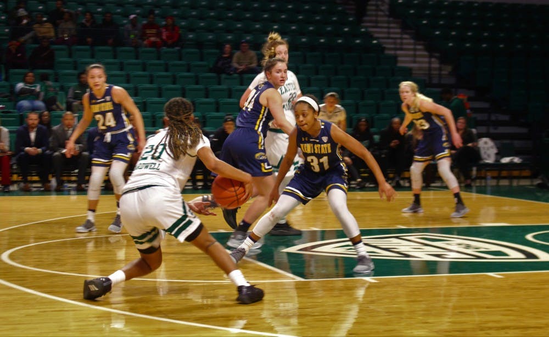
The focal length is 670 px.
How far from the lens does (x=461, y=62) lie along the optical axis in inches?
700

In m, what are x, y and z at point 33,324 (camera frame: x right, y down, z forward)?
(-1.42, 0.92, 3.94)

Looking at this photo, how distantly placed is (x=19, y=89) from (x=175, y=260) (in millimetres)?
8066

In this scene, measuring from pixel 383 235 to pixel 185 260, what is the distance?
2479 mm

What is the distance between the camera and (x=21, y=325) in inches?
154

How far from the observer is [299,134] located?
5637 mm

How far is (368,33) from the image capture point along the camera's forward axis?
1812cm

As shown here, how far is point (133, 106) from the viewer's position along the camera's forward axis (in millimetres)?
7246

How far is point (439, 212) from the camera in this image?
31.0ft

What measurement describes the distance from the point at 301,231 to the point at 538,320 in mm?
3781

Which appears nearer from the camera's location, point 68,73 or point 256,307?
point 256,307

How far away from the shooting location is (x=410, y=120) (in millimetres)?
9367

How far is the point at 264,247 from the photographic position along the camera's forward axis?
21.8 feet

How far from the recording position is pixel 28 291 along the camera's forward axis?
478 centimetres

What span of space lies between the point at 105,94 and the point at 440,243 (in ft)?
12.9

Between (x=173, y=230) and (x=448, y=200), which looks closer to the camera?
(x=173, y=230)

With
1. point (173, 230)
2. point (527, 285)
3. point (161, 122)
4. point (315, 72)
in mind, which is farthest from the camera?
point (315, 72)

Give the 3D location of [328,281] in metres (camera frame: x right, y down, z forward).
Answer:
(0.41, 0.87, 5.12)

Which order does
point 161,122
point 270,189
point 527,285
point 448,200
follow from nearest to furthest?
point 527,285 < point 270,189 < point 448,200 < point 161,122

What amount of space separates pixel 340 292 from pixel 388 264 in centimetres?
120

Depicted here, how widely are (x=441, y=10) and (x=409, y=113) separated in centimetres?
1181

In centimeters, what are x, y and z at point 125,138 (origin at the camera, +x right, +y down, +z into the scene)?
(-164, -34, 735)

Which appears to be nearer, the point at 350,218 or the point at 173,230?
the point at 173,230
